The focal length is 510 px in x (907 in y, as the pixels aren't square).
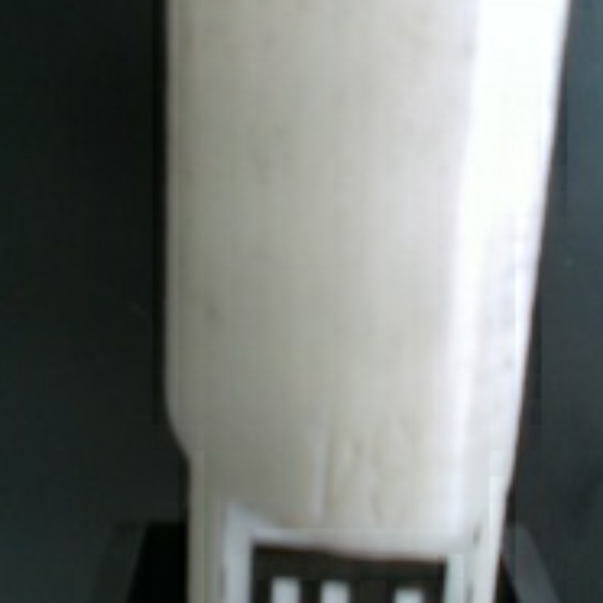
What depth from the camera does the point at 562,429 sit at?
0.414 ft

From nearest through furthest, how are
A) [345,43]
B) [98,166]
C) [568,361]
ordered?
[345,43]
[98,166]
[568,361]

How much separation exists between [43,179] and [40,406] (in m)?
0.026

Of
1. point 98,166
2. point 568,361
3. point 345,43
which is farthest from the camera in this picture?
point 568,361

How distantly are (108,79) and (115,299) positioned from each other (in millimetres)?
24

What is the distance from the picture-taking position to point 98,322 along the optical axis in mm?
103

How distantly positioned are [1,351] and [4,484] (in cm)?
1.6

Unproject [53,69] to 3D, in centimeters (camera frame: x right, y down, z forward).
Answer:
(-4.6, -2.4, 9.4)

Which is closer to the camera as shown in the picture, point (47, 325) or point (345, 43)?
point (345, 43)

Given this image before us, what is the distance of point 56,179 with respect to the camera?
9.7 cm

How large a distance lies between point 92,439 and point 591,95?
11.4 cm

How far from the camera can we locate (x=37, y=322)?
0.331 feet

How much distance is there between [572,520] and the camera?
0.431ft

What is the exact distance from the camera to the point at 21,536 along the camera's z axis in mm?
107

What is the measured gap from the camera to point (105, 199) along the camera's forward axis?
99 mm

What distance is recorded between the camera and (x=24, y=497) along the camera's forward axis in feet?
0.348

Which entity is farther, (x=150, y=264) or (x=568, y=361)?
(x=568, y=361)

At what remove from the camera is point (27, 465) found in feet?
0.344

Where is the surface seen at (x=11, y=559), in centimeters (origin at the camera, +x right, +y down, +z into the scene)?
(-6.2, 3.1, 10.8)

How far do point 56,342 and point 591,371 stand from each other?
0.121m

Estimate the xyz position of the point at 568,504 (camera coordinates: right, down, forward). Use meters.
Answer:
(0.067, 0.028, 0.130)

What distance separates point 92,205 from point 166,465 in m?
0.035

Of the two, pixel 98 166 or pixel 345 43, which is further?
pixel 98 166
